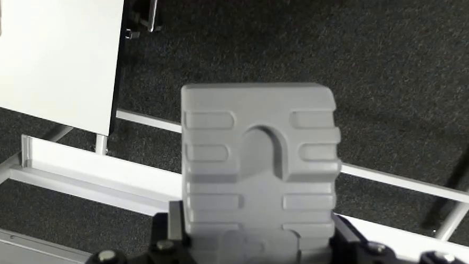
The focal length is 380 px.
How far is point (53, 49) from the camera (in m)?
0.584
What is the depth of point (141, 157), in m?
1.679
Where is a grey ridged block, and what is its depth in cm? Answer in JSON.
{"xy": [260, 134], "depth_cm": 13.6}
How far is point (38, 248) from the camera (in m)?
0.585
